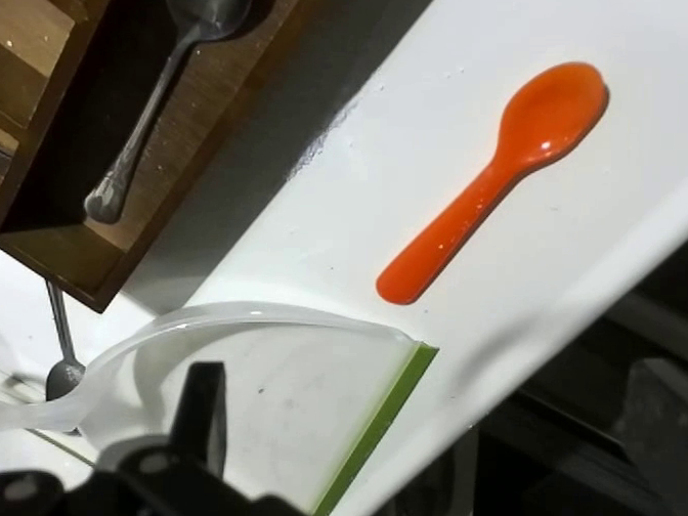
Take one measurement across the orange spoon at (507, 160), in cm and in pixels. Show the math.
Physical span ~ 15.0 cm
Opposite edges: (382, 297), (593, 67)
Span in the image = sqrt((593 - 382)**2 + (297 - 67)**2) = 312 px
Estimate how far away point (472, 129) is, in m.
0.34
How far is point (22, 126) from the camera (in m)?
0.34
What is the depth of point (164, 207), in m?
0.35
